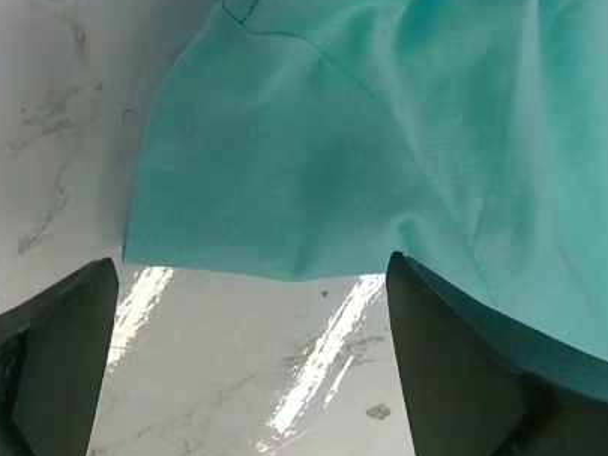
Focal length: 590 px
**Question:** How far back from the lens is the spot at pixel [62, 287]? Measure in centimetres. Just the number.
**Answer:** 11.7

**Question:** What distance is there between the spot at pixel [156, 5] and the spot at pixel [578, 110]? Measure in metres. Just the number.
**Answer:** 0.154

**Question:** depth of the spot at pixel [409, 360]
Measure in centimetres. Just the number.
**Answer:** 13.2

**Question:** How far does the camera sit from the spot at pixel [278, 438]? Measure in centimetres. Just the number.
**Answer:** 21.7

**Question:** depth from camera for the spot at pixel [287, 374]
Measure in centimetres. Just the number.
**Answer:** 21.0

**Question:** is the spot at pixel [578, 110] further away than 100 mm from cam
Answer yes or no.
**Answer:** yes

